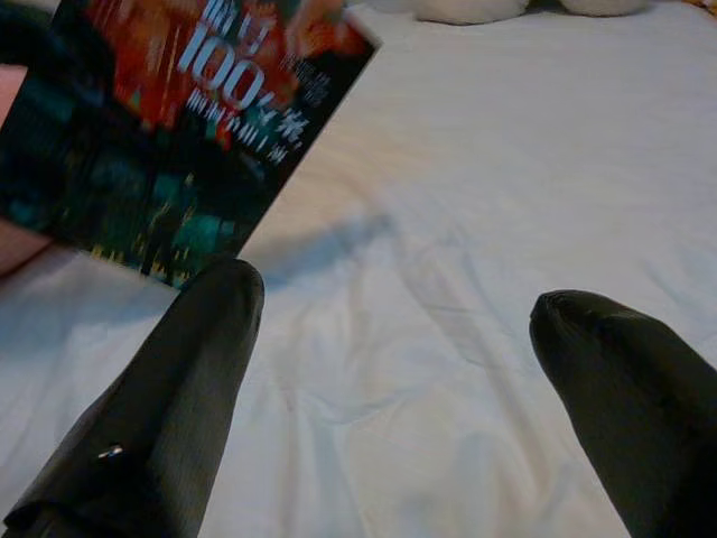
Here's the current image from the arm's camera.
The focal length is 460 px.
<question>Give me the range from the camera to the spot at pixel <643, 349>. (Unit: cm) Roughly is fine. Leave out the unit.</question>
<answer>7</answer>
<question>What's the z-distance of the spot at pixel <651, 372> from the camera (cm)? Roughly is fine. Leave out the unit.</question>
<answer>7</answer>
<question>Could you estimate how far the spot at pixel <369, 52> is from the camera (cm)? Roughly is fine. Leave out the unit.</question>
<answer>25</answer>
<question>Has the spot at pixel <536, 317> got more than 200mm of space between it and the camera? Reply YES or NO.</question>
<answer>NO.</answer>
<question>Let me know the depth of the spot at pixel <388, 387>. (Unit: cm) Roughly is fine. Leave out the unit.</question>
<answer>25</answer>
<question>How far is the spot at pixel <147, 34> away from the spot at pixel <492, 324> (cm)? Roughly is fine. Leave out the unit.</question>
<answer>25</answer>
